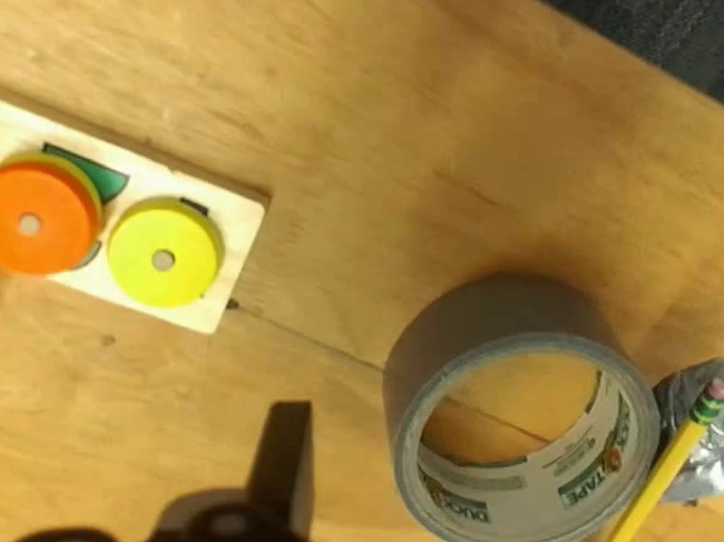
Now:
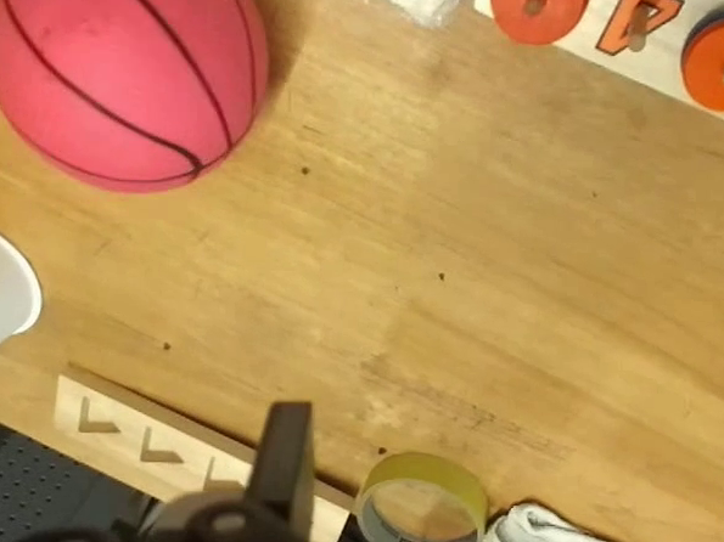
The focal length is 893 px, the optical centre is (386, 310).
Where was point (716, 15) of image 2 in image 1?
out of view
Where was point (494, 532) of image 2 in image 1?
out of view
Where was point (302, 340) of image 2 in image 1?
out of view
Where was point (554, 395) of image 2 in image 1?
out of view
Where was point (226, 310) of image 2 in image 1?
out of view
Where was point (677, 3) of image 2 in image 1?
out of view
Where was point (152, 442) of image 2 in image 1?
out of view
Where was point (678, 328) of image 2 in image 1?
out of view
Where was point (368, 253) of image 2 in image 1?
out of view
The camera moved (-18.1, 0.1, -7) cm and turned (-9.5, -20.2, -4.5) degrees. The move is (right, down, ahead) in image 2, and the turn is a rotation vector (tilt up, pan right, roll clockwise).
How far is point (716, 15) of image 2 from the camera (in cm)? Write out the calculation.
Match in image 1: out of view, so can't triangulate
Estimated depth ≈ 36.7 cm
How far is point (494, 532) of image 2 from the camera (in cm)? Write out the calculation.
Match in image 1: out of view, so can't triangulate
Estimated depth ≈ 58.5 cm
